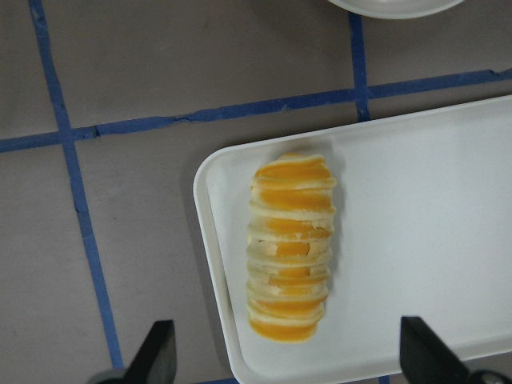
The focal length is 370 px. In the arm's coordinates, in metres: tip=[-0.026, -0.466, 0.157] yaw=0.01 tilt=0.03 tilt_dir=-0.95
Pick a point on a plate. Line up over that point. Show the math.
Plate: at (422, 239)
Spot straight below the gripper: (271, 249)
Error right in the image ≈ 0.130 m
Error up in the image ≈ -0.007 m, after correcting for the viewing angle (in raw pixels, the point is above the landing spot)
Image right, in the arm's axes = (cos(yaw), sin(yaw)) = (cos(0.01), sin(0.01)) = (1.000, 0.010)
Image up, in the arm's axes = (-sin(yaw), cos(yaw)) = (-0.010, 1.000)
Move = error right × image right + error up × image up = 0.130 × (1.000, 0.010) + (-0.007) × (-0.010, 1.000) = (0.130, -0.006) m
Goal = tip + move = (-0.026, -0.466) + (0.130, -0.006) = (0.104, -0.472) m
Distance to move = √(0.130² + (-0.006)²) = 0.130 m
Lined up to begin with (within 0.02 m)? 0.130 ≥ 0.02, so no
